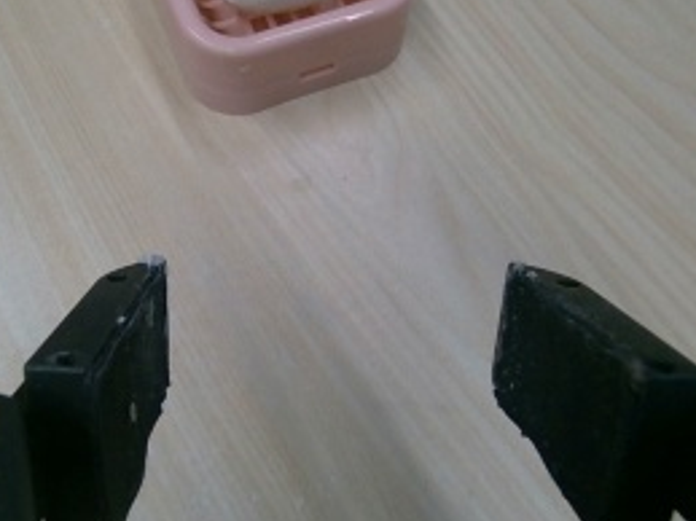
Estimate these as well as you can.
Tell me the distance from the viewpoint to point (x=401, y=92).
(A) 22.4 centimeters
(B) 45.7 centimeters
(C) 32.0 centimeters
A
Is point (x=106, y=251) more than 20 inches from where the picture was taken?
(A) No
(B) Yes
A
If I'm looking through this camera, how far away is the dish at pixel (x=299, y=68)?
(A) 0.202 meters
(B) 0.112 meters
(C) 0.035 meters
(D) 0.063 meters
A
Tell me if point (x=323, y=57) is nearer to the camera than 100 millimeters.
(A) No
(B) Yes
A
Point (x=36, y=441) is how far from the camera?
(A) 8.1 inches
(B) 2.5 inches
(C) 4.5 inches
B
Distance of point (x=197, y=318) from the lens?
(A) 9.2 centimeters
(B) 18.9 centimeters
B
